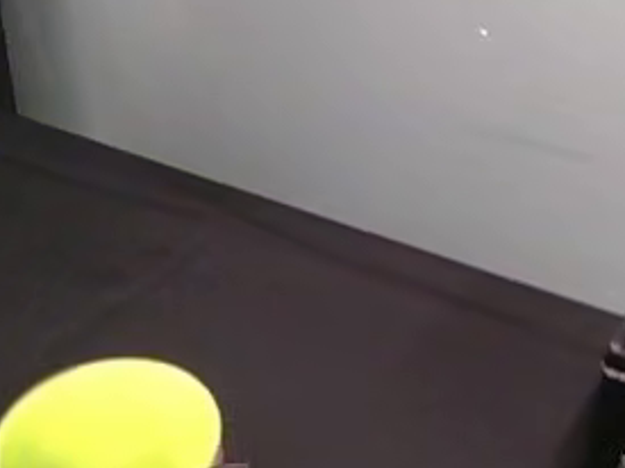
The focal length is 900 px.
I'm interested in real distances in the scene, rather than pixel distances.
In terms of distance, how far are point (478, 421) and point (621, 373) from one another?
0.115 m

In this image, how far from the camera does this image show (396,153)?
2.768 ft

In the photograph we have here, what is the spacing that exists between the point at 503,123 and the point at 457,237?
0.133 m

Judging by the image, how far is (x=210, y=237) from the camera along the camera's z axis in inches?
21.41

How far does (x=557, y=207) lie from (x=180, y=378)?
55.5cm

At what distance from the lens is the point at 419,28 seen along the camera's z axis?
769mm

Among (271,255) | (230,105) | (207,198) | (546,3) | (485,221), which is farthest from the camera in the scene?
(230,105)

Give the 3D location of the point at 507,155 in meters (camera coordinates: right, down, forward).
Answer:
(0.172, -0.069, 0.772)

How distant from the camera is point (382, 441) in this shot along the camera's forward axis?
40.2 centimetres

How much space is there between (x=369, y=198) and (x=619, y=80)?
291 mm

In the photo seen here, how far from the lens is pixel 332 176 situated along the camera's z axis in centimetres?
90.6

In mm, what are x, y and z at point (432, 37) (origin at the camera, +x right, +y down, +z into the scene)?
(105, -170, 764)

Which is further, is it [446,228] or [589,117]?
[446,228]

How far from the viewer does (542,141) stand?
0.745m

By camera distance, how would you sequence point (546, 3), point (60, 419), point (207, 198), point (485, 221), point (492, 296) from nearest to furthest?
point (60, 419)
point (492, 296)
point (207, 198)
point (546, 3)
point (485, 221)

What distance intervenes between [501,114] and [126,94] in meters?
0.470

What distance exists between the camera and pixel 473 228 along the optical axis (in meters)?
0.829

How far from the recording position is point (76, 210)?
574mm

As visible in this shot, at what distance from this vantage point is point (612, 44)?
0.671 metres

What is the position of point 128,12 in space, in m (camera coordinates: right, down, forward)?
(-0.197, -0.240, 0.976)

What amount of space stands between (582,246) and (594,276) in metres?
0.030

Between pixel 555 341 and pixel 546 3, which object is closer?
pixel 555 341

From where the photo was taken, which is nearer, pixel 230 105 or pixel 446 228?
pixel 446 228
